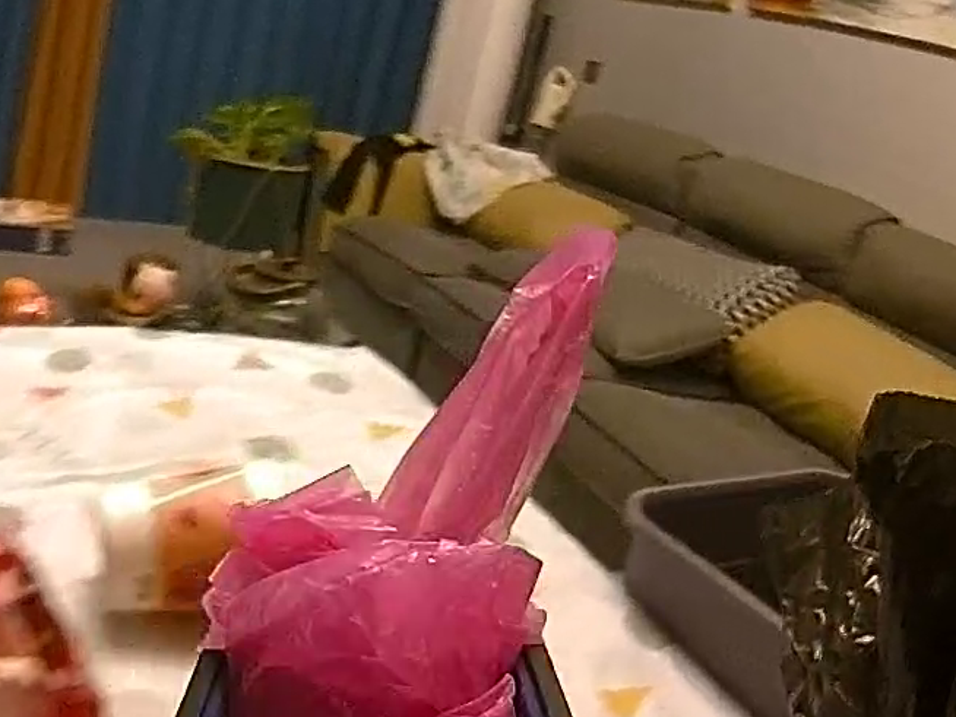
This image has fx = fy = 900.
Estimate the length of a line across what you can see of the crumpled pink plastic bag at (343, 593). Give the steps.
True size ~ 4.6 cm
Endpoints: (214, 574), (540, 623)
Size in pixels = sqrt((540 - 214)**2 + (623 - 574)**2) = 330 px
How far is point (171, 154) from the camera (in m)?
3.122
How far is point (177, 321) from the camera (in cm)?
125.4
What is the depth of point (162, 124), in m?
3.060
